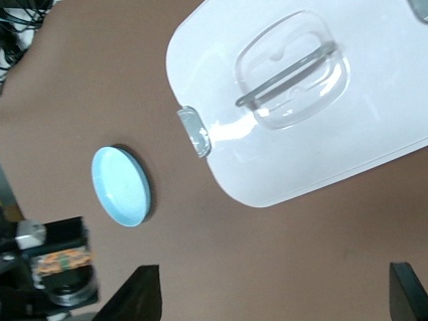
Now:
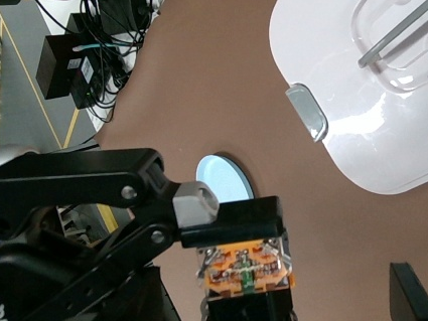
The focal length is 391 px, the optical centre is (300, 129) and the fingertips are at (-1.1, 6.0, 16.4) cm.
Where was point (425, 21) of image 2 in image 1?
[289, 78]
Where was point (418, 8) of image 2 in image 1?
[284, 71]
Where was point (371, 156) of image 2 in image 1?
[243, 175]
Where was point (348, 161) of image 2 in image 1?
[226, 177]
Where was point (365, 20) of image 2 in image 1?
[246, 66]
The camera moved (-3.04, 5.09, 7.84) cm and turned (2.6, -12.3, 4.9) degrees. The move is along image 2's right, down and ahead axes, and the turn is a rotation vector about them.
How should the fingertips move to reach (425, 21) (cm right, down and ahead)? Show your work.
In image 1: (289, 78)
Lens distortion: small
With the camera's turn undone = (289, 78) rotated by (-2.6, 12.3, -4.9) degrees = (370, 93)
Disparity in y = 93 - 21 = 72 px
Pixels from centre = 93 - 129 = -36 px
Depth = (focal length * move down - pixels from centre * move ahead) / disparity = (391 * 5.09 - (-36) * 7.84) / 72 = (1990.19 - (-282.24)) / 72 = 2272.43 / 72 = 31.6 cm
Right of the camera = (x - centre x) * depth / focal length = (425 - 300) * 31.6 / 391 = 10.1 cm
Down from the camera = (y - centre y) * depth / focal length = (21 - 129) * 31.6 / 391 = -8.7 cm
Offset = (right, down, depth) - fingertips = (10.1, -8.7, 31.6) - (-1.1, 6.0, 16.4) = (11.2, -14.7, 15.2) cm
Between the fingers? no
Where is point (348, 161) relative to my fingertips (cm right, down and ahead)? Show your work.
In image 1: (226, 177)
Lens distortion: small
With the camera's turn undone = (226, 177) rotated by (-2.6, 12.3, -4.9) degrees = (316, 197)
Disparity in y = 197 - 161 = 36 px
Pixels from centre = 197 - 129 = 68 px
Depth = (focal length * move down - pixels from centre * move ahead) / disparity = (391 * 5.09 - 68 * 7.84) / 36 = (1990.19 - 533.12) / 36 = 1457.07 / 36 = 40.5 cm
Right of the camera = (x - centre x) * depth / focal length = (348 - 300) * 40.5 / 391 = 5.0 cm
Down from the camera = (y - centre y) * depth / focal length = (161 - 129) * 40.5 / 391 = 3.3 cm
Offset = (right, down, depth) - fingertips = (5.0, 3.3, 40.5) - (-1.1, 6.0, 16.4) = (6.1, -2.7, 24.1) cm
Between the fingers? no
